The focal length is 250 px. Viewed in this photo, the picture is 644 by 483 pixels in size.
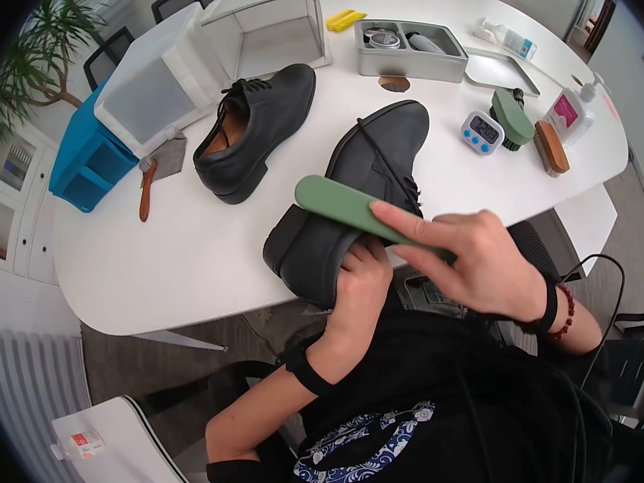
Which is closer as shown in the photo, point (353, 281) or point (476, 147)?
point (353, 281)

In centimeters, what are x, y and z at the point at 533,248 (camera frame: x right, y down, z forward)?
(32.1, 1.1, 27.5)

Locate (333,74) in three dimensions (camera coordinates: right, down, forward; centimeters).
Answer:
(2.0, -33.7, 41.7)

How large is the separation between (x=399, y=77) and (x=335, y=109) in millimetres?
164

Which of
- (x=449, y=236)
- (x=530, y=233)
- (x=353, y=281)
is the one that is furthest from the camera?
(x=530, y=233)

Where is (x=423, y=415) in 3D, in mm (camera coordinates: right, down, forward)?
(106, 186, 200)

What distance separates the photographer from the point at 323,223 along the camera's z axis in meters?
0.245

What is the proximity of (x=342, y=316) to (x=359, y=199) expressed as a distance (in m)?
0.113

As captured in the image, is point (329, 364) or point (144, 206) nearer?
point (329, 364)

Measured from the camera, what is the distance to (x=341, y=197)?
21.6cm

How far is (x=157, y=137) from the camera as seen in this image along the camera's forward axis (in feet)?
1.326

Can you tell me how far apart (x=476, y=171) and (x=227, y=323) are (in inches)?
42.32

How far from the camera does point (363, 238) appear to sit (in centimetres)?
29.2

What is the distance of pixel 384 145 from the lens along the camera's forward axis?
9.95 inches

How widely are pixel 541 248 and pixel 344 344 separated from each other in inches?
13.19

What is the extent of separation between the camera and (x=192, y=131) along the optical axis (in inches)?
16.95

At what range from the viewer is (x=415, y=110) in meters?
0.277

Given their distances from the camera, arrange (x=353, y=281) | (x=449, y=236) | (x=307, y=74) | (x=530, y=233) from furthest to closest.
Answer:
(x=307, y=74) > (x=530, y=233) > (x=353, y=281) > (x=449, y=236)

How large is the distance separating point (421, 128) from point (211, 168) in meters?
0.280

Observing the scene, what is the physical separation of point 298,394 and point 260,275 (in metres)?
0.161

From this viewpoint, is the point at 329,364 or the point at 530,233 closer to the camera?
the point at 329,364

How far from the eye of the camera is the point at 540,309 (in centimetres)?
15.1

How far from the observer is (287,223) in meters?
0.262
